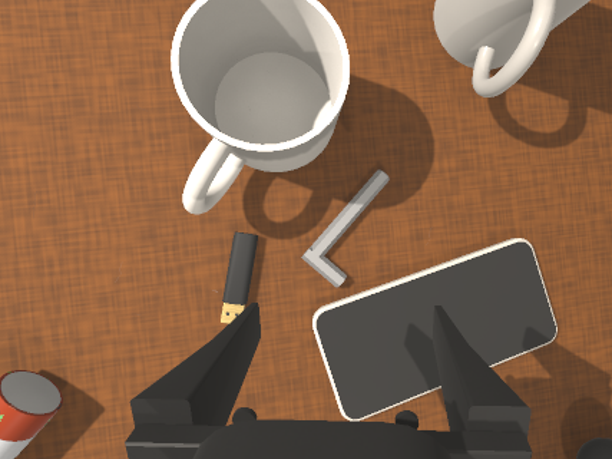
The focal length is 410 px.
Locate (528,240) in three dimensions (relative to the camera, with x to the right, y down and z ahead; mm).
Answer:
(151, 7, 257)

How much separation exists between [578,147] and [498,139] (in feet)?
0.196

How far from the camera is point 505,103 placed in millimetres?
255

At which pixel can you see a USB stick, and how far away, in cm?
[238, 276], 24.8 cm

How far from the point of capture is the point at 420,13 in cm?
25.4

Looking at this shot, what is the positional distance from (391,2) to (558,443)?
1.040ft

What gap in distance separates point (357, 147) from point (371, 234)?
0.186 feet

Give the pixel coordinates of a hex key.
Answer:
(340, 228)

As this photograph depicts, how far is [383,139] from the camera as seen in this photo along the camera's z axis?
0.256 m

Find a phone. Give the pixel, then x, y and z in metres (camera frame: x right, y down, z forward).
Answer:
(397, 326), at (0.058, 0.060, 0.250)

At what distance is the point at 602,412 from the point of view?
0.260 m

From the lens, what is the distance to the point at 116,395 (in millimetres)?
259

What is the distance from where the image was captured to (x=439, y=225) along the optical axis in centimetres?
25.7

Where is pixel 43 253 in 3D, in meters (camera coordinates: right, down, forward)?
(-0.147, 0.013, 0.257)

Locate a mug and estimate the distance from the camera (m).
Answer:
(257,81), 0.251 m

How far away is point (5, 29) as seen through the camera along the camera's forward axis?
0.254 meters

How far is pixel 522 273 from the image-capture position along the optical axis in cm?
25.0
